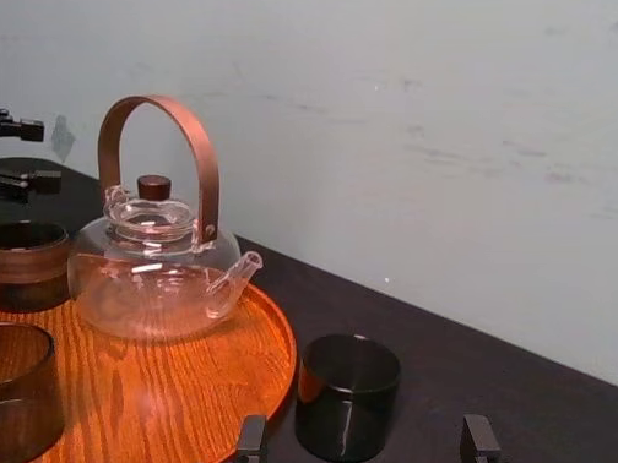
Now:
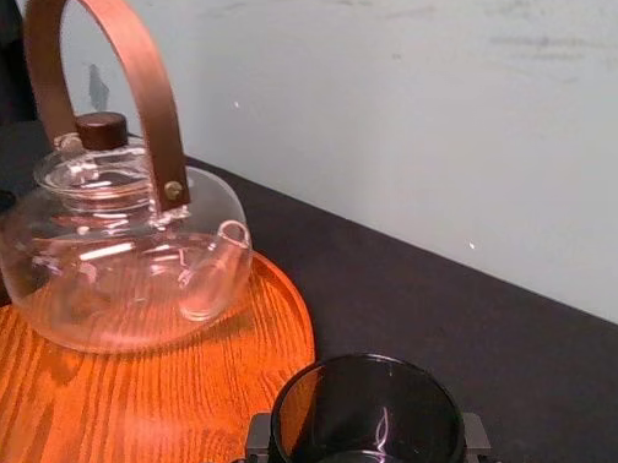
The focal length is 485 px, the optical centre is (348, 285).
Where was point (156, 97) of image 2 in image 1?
[209, 173]
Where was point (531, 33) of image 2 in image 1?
[427, 147]
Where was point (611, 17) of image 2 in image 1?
[472, 145]
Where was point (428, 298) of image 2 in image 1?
[360, 312]
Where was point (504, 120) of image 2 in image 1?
[411, 197]
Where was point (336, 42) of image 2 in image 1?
[296, 132]
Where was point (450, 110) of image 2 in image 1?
[376, 187]
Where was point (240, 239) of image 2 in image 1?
[257, 263]
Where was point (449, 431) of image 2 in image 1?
[388, 365]
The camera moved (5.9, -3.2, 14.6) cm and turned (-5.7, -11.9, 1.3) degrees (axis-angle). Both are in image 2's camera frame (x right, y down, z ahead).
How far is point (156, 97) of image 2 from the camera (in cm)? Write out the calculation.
Match in image 1: (209, 173)
Lens distortion: small
Corrected for the turn = (209, 173) rotated by (5.7, 11.9, -1.3) degrees = (308, 128)
Shift in x = 308 − 156 = 152 px
Pixels from centre = 308 − 348 = -40 px
Depth = (focal length × move right − pixels from centre × move ahead) ÷ shift = (485 × 5.9 − (-40) × 14.6) ÷ 152 = (2861.5 − (-584)) ÷ 152 = 3445.5 ÷ 152 = 22.7 cm
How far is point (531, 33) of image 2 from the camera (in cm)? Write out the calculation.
Match in image 1: (427, 147)
Lens distortion: small
Corrected for the turn = (427, 147) rotated by (5.7, 11.9, -1.3) degrees = (537, 80)
Shift in y = 80 − 33 = 47 px
Pixels from centre = 80 − 285 = -205 px
Depth = (focal length × move down − pixels from centre × move ahead) ÷ shift = (485 × (-3.2) − (-205) × 14.6) ÷ 47 = (-1552 − (-2993)) ÷ 47 = 1441 ÷ 47 = 30.7 cm
